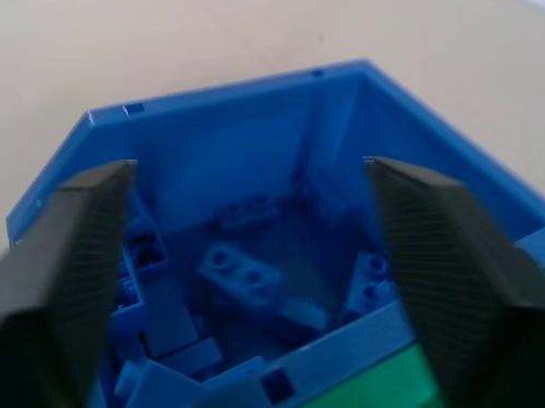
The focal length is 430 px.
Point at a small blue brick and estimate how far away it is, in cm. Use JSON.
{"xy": [199, 358], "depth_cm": 16.7}
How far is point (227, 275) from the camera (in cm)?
19.3
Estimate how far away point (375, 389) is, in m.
0.106
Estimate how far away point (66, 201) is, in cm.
7.5
